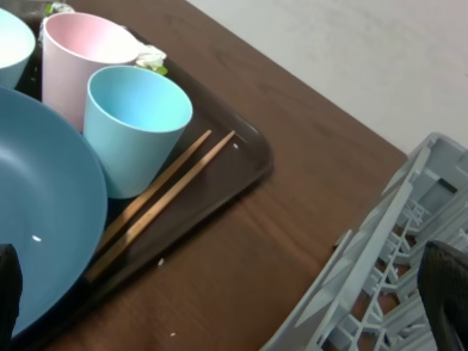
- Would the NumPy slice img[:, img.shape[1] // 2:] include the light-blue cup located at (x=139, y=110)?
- no
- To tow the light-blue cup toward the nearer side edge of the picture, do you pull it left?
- yes
